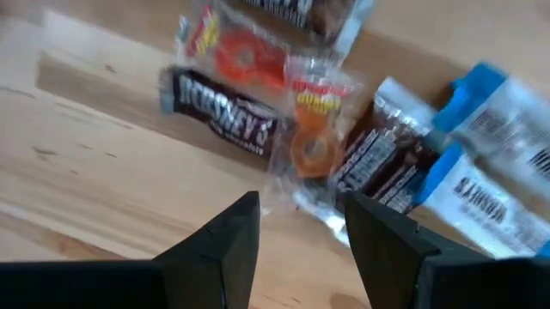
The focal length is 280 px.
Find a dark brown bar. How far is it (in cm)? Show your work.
Pixel: (225, 112)
Edge pixels: (159, 82), (273, 135)
Apparent size = √((273 - 159)² + (135 - 82)²) = 126 px
Actual size ≈ 7.0 cm
Distance from the camera = focal length × actual size / apparent size = 280 × 7.0 / 126 = 15.6 cm
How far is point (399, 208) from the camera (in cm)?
14.6
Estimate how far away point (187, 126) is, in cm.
15.8
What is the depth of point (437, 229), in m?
0.159
